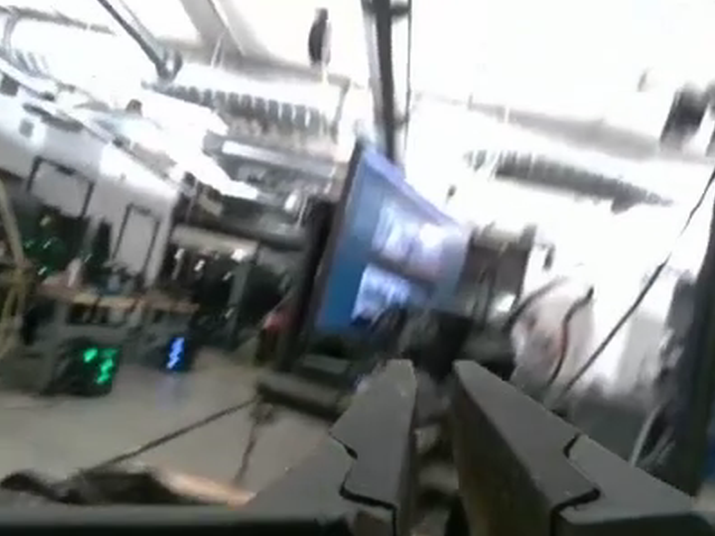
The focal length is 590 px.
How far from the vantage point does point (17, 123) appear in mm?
5552

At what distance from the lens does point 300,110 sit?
16.735 feet

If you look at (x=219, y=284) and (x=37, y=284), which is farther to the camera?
(x=219, y=284)

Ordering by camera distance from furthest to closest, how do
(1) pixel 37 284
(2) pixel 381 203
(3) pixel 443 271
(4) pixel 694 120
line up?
1. (1) pixel 37 284
2. (4) pixel 694 120
3. (3) pixel 443 271
4. (2) pixel 381 203

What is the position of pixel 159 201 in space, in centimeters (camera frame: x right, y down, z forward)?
(-193.5, -65.4, 581.8)

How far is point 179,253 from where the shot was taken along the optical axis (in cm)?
587.0

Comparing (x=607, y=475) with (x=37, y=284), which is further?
(x=37, y=284)

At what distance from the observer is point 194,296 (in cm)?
587.8

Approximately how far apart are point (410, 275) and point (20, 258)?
4.192m

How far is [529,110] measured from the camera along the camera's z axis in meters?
4.458

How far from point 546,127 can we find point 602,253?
1239 millimetres

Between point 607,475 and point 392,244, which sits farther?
point 392,244

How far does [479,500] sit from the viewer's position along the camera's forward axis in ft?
0.279

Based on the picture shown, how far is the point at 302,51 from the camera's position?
4.664 meters

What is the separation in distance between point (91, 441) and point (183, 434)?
2.275ft

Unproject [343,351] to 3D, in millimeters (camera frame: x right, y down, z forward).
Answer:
(-29, 190, 1335)

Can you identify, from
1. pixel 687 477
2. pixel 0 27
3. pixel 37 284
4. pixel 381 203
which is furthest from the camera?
pixel 0 27

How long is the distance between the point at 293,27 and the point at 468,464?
479.0cm

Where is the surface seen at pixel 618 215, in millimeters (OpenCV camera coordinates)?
(2265, -453, 4993)

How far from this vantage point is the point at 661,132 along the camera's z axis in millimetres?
4361

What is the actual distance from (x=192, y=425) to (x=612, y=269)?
146.08 inches

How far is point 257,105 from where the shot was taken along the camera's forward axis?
16.846 ft

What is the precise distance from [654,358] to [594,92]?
203.5 centimetres
